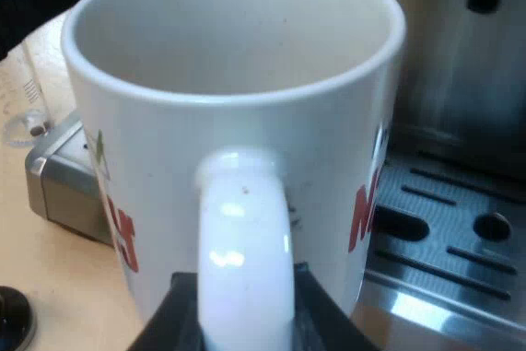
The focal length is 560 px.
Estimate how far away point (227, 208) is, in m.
0.101
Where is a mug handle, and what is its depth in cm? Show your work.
Position in the image: (246, 284)
Opposite edges: (198, 271), (292, 270)
Apparent size = sqrt((292 - 198)^2 + (271 - 270)^2) = 94 px
Actual size ≈ 1.6 cm
Distance = focal length * actual size / apparent size = 560 * 1.6 / 94 = 9.5 cm
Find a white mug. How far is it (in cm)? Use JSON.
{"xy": [232, 76], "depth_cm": 18.7}
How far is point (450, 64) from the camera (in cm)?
30.5
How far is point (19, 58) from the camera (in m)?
0.399
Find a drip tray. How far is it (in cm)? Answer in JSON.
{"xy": [443, 301], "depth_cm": 26.5}
